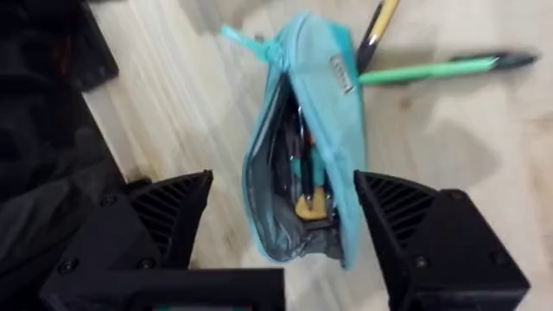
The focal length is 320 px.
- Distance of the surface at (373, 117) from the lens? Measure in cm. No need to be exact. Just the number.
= 32
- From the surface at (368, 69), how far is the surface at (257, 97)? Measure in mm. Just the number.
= 119
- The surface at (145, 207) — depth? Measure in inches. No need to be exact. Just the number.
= 6
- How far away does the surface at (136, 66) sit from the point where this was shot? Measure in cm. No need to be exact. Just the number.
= 37
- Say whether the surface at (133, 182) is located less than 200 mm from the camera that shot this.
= no
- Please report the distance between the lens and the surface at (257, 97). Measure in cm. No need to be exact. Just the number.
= 34
